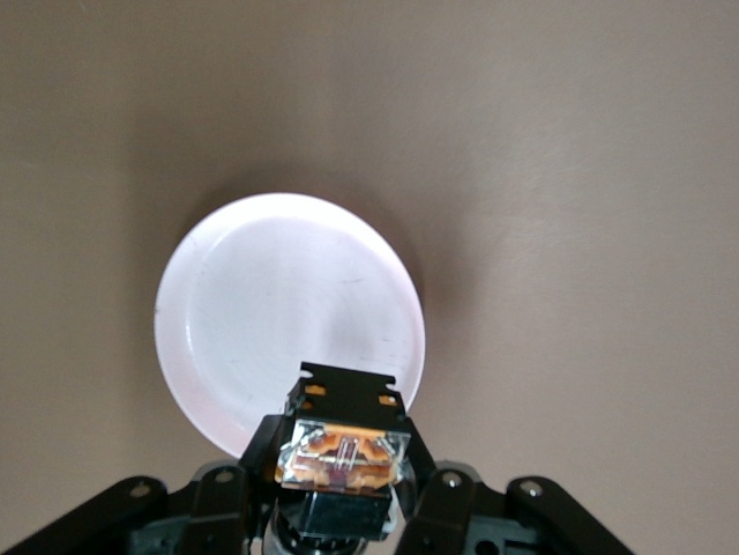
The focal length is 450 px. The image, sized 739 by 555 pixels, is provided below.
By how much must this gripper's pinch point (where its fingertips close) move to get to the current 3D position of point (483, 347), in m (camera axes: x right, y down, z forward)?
(0.082, -0.016, 0.124)

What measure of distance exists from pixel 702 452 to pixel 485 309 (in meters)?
0.158

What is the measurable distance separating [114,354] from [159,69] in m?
0.209

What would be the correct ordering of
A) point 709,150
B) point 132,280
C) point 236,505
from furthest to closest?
point 132,280
point 709,150
point 236,505

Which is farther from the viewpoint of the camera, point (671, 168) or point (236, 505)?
point (671, 168)

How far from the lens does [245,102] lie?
0.972 ft

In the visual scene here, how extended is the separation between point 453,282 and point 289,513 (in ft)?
0.616

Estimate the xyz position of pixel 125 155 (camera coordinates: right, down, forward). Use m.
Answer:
(-0.176, -0.088, 0.316)

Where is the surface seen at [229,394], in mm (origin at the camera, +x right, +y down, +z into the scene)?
(-102, 83, 319)

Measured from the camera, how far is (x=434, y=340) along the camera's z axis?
0.293 meters

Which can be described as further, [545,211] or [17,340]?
[17,340]

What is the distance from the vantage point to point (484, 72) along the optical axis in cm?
26.8

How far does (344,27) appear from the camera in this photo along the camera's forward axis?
27.9cm

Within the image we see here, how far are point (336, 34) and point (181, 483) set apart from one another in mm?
340

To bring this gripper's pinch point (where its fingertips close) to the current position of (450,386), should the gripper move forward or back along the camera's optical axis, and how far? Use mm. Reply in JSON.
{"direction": "forward", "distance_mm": 131}

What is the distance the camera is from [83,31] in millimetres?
310

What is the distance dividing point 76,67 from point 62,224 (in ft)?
0.370

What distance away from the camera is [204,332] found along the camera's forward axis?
0.317m

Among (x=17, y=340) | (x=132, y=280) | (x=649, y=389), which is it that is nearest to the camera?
(x=649, y=389)

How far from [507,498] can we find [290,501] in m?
0.061

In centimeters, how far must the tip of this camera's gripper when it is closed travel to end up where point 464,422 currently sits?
15.4

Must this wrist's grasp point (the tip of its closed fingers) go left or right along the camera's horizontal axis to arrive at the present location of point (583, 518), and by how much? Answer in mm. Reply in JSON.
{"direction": "right", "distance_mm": 59}

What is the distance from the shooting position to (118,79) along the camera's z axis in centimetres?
31.0

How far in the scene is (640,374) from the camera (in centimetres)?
27.3

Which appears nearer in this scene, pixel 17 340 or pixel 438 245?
pixel 438 245

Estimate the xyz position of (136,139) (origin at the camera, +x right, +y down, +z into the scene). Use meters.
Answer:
(-0.166, -0.099, 0.313)

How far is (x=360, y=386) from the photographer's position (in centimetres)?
14.6
